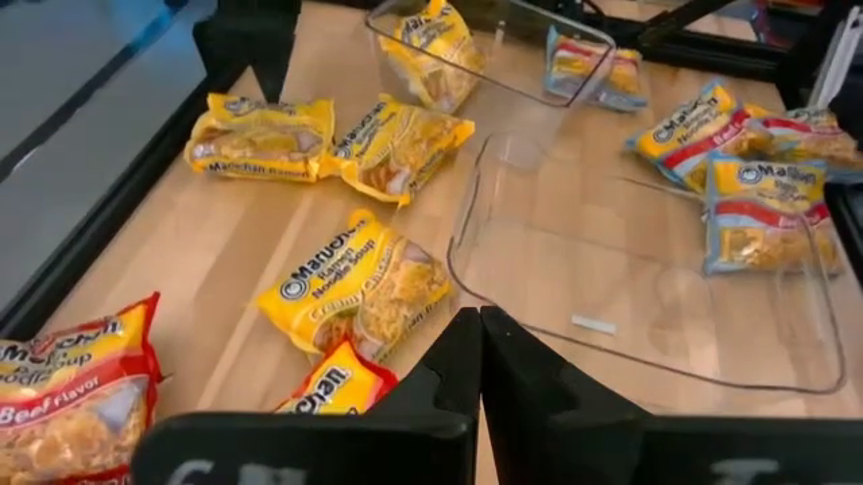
Input: Tell me whether the yellow packet seen at (364, 286) sits left of the fingers.
Output: yes
Input: Suppose you drive the end effector forward by 20 inches. Would you still come up short of the yellow packet seen at (364, 286)?
Output: no
